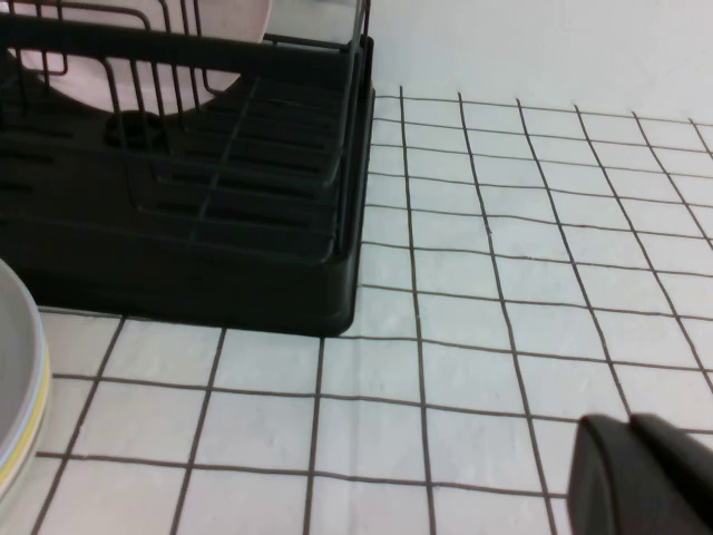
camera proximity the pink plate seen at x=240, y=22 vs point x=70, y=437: Point x=70, y=437
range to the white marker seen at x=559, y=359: Not found
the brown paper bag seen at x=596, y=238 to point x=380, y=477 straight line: No brown paper bag in view
